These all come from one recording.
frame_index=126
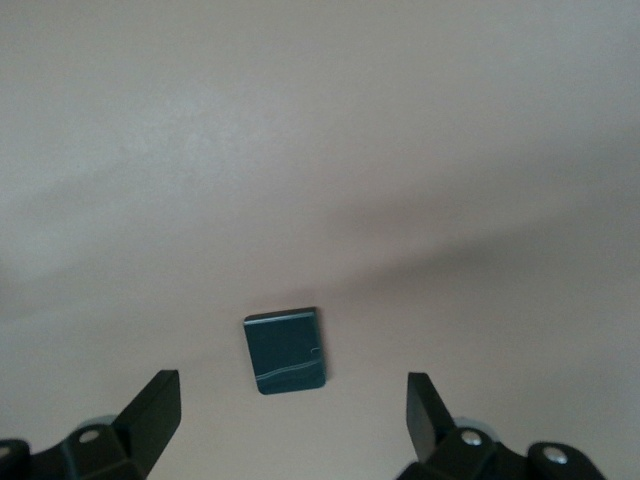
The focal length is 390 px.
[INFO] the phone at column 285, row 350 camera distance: 15.3in.
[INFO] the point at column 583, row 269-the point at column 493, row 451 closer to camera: The point at column 493, row 451.
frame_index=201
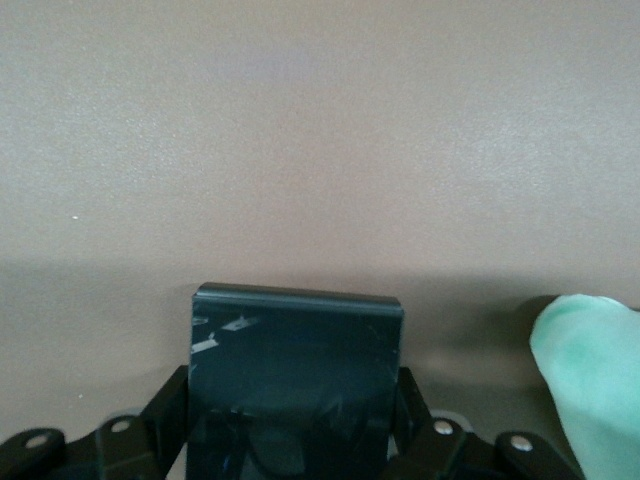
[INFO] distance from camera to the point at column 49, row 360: 5.8in.
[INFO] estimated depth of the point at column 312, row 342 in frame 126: 15.2in.
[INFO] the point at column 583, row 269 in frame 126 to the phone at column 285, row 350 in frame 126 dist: 12.0in.
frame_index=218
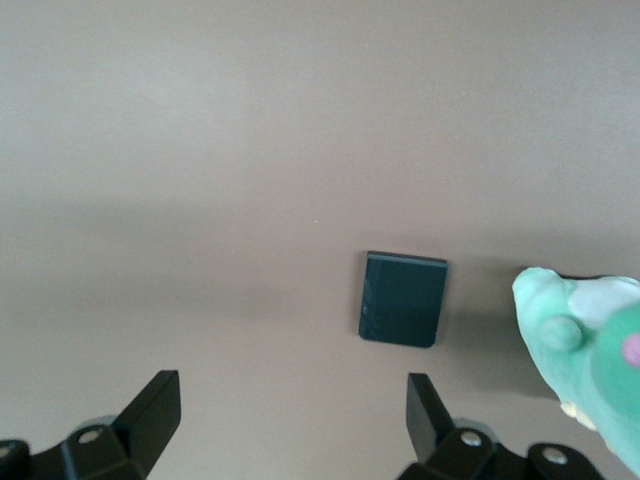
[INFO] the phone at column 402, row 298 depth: 13.9in.
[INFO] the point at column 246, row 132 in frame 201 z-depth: 5.9in.
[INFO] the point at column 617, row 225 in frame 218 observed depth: 12.7in.
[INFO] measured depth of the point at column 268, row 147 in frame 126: 14.3in.
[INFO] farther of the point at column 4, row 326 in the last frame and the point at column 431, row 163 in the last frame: The point at column 4, row 326 in the last frame.
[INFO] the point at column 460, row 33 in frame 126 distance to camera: 13.3in.
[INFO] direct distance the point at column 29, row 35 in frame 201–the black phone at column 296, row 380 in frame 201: 6.3in.
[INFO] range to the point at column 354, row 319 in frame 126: 15.6in.
